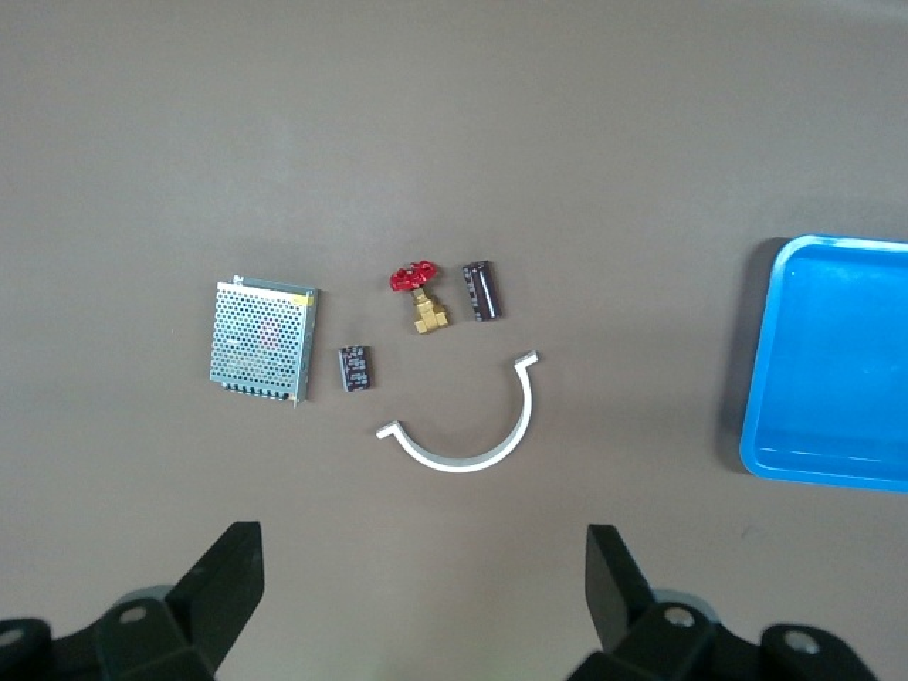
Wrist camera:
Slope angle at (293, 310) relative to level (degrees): 4
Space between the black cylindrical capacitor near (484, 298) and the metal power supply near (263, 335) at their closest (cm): 16
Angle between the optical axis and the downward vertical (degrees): 9
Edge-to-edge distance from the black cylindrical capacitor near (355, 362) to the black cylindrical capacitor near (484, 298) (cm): 13
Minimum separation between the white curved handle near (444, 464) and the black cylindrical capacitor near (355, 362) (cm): 5
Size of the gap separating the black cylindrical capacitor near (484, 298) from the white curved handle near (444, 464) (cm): 6
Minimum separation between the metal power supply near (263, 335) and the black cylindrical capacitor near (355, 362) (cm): 3
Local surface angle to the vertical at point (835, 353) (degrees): 90
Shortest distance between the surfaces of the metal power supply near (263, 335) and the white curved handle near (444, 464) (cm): 9
